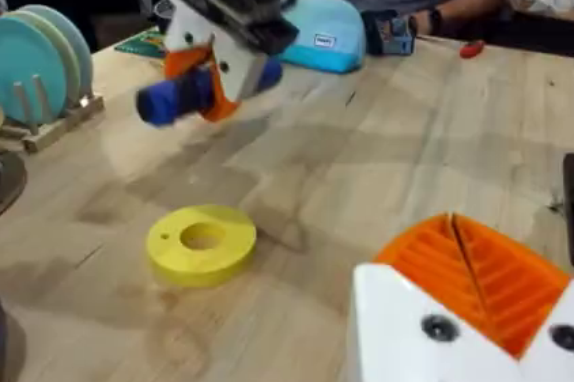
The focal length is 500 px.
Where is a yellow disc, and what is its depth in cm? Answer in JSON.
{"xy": [203, 235], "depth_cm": 43.2}
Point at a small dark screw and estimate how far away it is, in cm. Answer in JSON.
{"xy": [438, 328], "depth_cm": 11.6}
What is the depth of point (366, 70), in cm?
78.8
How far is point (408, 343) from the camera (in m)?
0.107
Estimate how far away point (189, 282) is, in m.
0.384
